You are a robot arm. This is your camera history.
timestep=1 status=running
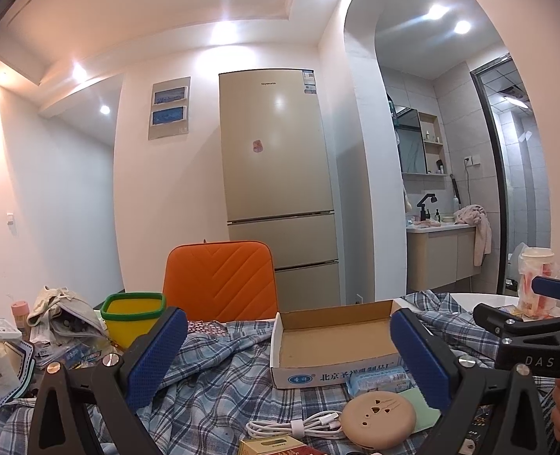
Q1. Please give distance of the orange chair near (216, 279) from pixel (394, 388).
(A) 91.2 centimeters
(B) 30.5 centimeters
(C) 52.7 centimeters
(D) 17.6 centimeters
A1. C

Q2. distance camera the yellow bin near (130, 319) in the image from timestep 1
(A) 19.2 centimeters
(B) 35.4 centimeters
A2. B

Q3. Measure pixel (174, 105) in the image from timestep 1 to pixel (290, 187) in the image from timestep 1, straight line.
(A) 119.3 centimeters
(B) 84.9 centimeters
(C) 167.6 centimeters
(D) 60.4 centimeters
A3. A

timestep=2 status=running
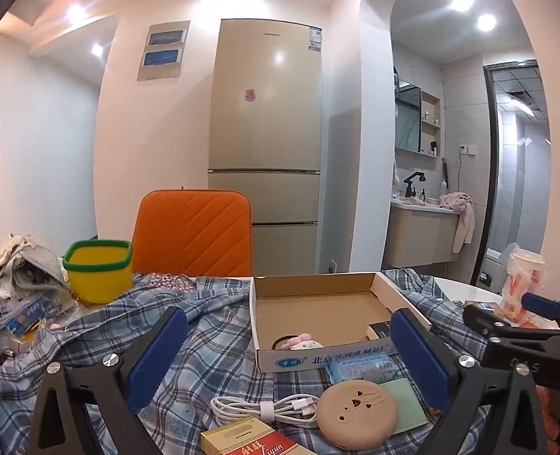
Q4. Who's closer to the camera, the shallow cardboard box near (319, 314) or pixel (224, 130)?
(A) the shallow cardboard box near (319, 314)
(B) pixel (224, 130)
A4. A

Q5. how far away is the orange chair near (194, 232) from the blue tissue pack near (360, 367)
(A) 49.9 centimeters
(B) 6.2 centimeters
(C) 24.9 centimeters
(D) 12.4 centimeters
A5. A

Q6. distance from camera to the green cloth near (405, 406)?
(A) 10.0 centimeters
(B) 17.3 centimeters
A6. B

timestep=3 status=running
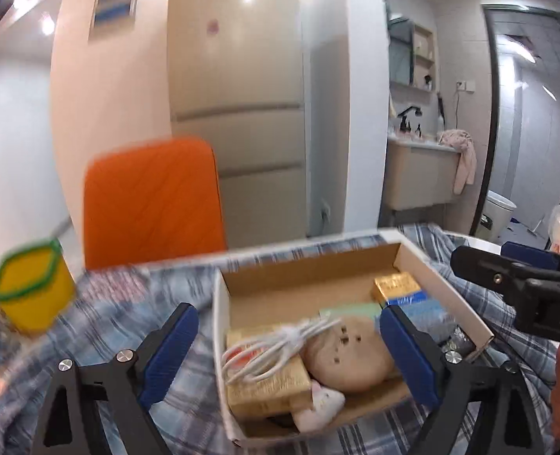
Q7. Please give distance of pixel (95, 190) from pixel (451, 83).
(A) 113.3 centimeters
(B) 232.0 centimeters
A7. B

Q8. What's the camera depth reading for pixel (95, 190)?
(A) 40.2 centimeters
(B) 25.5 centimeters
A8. A

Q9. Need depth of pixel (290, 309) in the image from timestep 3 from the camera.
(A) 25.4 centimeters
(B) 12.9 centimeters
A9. A

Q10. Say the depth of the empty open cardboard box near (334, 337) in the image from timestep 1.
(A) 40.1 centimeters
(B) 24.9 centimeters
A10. A

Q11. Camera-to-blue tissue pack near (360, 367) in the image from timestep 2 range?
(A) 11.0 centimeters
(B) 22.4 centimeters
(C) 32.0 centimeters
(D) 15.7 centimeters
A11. B

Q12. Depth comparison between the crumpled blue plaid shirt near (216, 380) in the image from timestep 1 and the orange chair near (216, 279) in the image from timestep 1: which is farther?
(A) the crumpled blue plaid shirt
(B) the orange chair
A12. B

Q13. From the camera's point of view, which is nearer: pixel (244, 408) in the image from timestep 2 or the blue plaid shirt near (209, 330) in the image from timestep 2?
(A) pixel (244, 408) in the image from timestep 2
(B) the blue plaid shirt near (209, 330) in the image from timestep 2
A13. A

